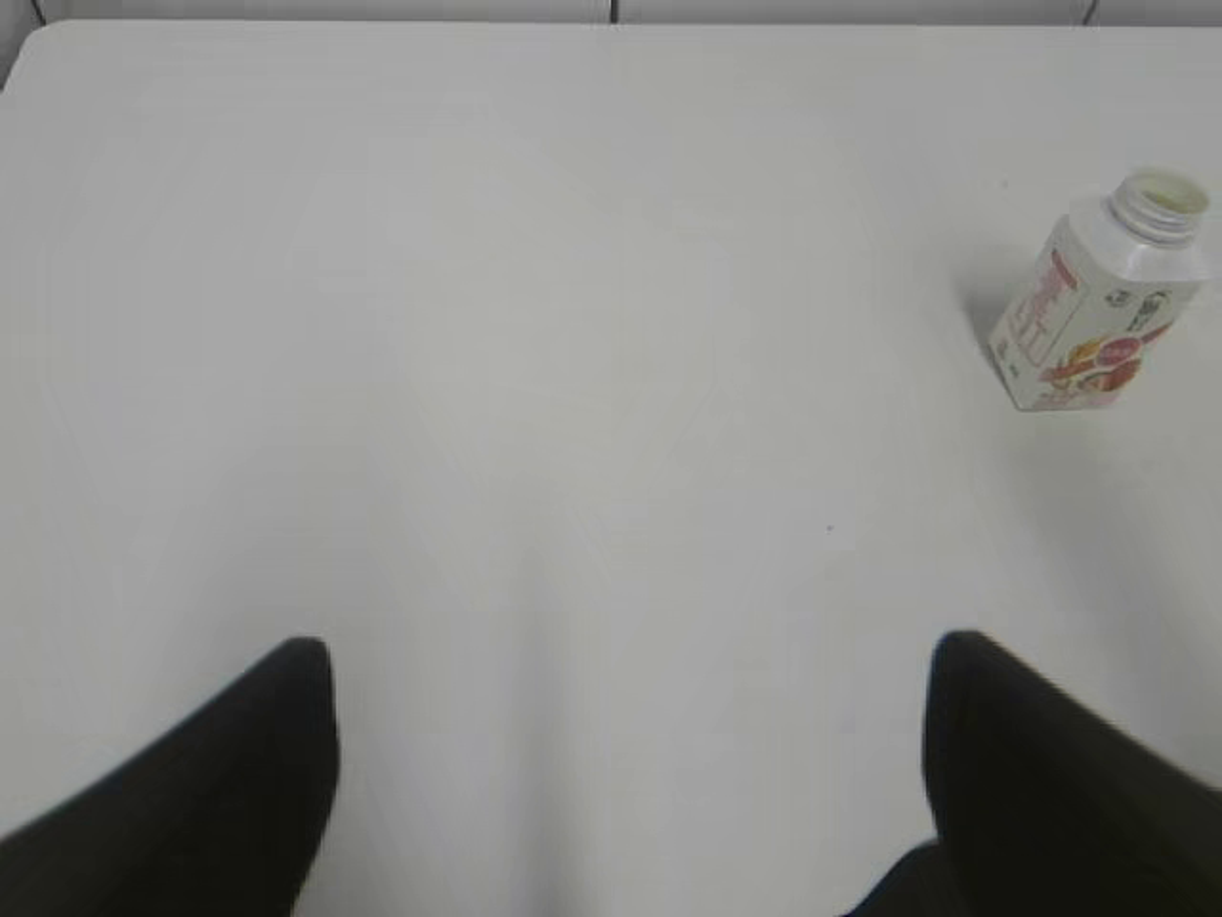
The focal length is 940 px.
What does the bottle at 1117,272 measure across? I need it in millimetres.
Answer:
Just about 63 millimetres.
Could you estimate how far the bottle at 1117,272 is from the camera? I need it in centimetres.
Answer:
Maybe 40.9 centimetres.
